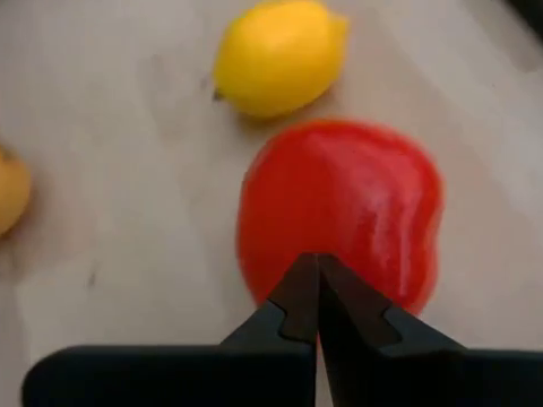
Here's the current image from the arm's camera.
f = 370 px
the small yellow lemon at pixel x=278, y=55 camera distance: 15.3 centimeters.
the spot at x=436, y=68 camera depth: 17.6 centimeters.
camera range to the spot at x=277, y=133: 17.6 centimeters.
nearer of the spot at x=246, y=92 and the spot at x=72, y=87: The spot at x=246, y=92.
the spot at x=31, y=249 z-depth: 17.7 centimeters.
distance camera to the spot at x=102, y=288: 16.8 centimeters.
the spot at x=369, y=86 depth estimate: 17.8 centimeters.
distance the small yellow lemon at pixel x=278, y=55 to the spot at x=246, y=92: 2.1 centimeters.
